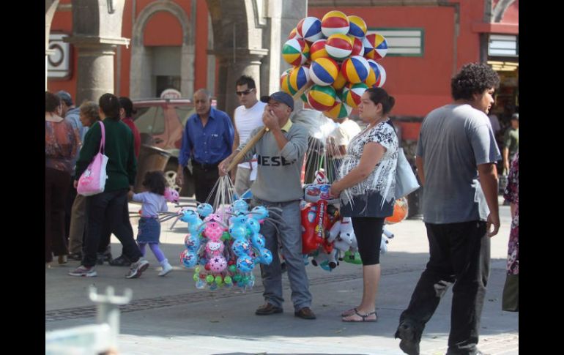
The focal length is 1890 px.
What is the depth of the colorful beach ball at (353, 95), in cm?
1606.6
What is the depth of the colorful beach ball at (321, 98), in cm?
1616.0
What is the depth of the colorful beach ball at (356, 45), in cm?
1630.8
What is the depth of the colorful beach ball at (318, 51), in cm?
1626.8
